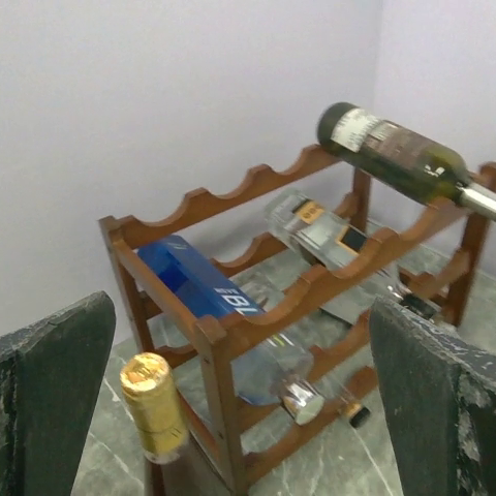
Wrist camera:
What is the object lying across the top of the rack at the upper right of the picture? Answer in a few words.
A dark green wine bottle
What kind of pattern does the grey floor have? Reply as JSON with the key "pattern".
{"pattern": "marble-like veins"}
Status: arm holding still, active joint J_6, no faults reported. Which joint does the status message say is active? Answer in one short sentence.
The active joint is J_6.
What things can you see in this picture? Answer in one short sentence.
I can see a wooden rack holding several bottles, a gold-topped bottle neck, two dark gripper fingers, a pale wall and a grey floor.
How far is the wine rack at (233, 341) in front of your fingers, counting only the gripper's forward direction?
93 mm
